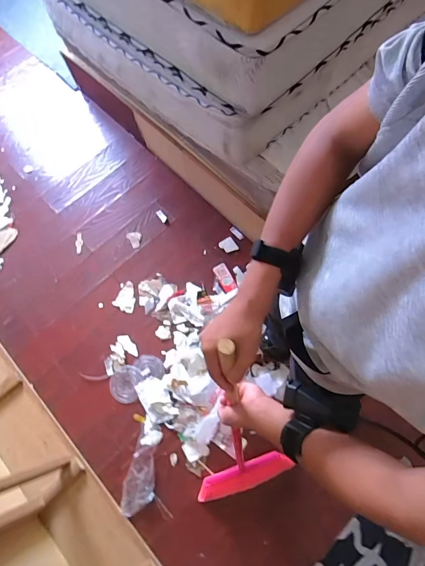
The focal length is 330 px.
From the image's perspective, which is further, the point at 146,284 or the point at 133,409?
the point at 146,284

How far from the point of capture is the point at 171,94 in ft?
3.553

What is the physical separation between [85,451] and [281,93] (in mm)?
1358

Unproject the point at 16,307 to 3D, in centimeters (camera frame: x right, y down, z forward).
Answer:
(-85.5, 10.7, 145.0)

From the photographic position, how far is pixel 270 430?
1.632ft

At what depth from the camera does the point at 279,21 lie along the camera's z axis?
2.560 ft

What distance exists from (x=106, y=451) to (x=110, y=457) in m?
0.025

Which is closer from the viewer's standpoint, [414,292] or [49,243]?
[414,292]

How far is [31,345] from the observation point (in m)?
1.379

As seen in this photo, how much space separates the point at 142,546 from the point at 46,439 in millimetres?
515

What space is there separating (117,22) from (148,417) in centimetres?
134.7

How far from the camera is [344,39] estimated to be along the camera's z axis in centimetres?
101.4

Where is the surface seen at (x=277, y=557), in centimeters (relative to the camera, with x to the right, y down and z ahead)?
(21.2, 89.8, 109.0)

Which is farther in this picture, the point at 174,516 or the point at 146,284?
the point at 146,284

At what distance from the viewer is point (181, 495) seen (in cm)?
117.9

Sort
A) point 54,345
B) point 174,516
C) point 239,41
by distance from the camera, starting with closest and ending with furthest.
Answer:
point 239,41, point 174,516, point 54,345

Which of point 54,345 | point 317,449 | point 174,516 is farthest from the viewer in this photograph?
point 54,345

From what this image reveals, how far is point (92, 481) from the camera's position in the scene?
3.878 ft

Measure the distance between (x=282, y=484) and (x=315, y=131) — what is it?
46.65 inches

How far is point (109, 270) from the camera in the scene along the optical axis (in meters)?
1.477

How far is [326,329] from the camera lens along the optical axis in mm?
376

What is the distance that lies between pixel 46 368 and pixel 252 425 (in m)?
1.104

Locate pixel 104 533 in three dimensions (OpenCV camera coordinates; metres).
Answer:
(-0.366, 0.849, 1.126)
